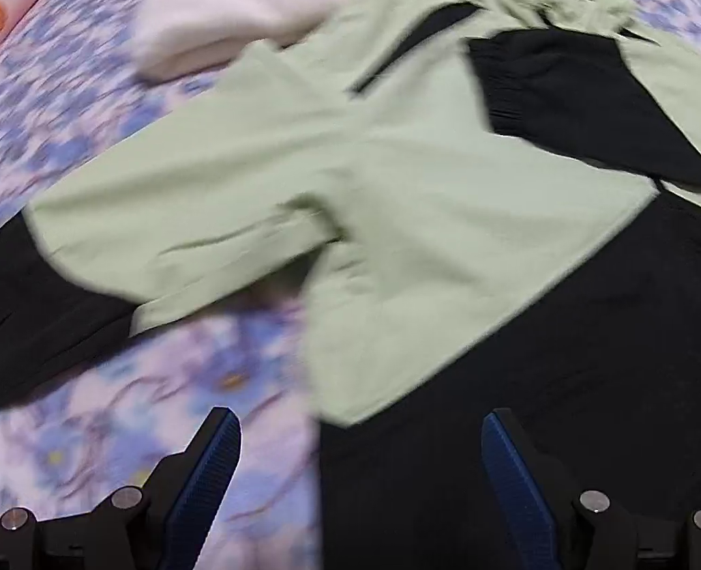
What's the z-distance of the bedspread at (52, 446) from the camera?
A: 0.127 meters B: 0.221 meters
B: 0.221 meters
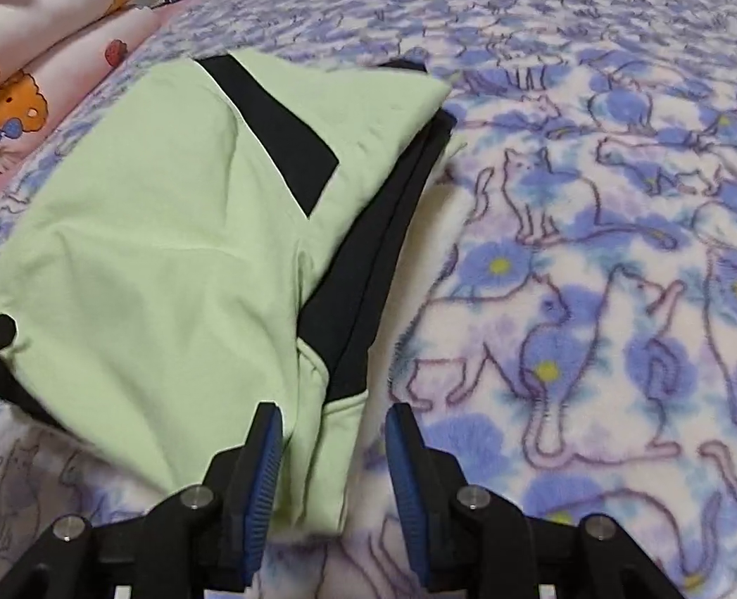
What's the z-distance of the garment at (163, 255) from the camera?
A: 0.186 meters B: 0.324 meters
A: 0.186 meters
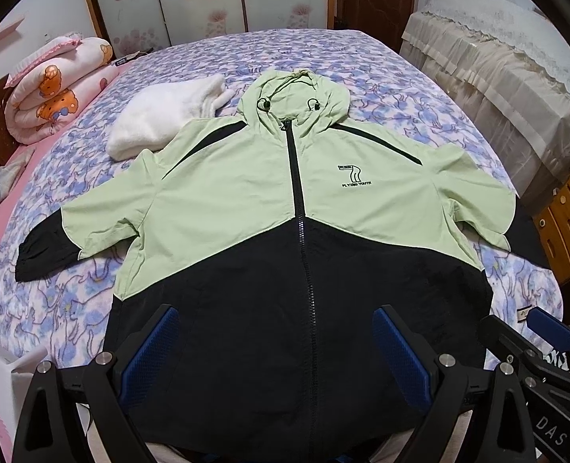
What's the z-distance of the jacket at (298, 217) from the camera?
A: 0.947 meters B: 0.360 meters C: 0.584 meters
B: 0.360 meters
